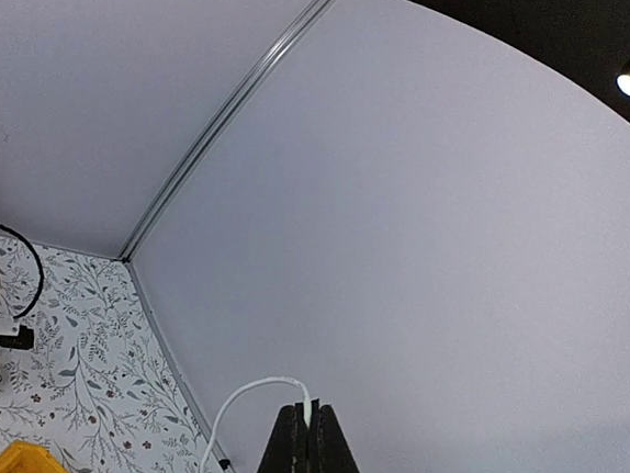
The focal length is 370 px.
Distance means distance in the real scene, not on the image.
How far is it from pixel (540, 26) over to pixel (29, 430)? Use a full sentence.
A straight line from pixel (540, 26) to pixel (29, 430) would be 341.7 cm long.
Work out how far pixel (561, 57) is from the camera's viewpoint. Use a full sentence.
Relative to the camera, pixel (561, 57) sits at a depth of 229.8 cm.
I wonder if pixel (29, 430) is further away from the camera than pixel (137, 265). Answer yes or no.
no
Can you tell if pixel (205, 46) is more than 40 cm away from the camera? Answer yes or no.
yes
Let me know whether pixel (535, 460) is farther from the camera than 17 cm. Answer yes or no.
yes
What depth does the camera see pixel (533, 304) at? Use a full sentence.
In this image, the depth of pixel (533, 304) is roughly 46.7 cm.
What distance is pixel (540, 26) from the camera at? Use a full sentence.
The depth of pixel (540, 26) is 221.1 cm.
